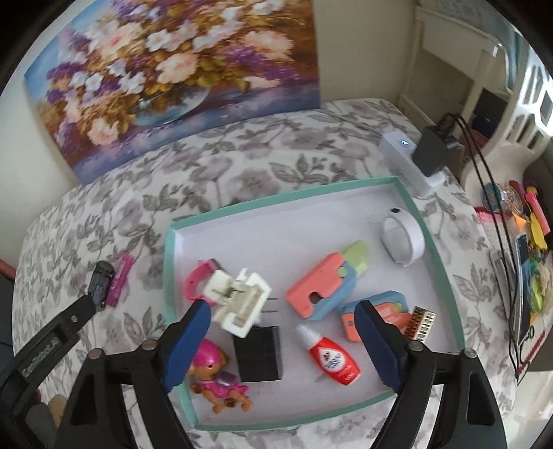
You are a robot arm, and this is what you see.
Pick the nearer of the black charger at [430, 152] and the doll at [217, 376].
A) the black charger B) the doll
B
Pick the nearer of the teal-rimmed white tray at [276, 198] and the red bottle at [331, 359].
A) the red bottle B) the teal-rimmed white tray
A
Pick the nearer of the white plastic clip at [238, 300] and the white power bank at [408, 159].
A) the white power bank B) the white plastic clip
B
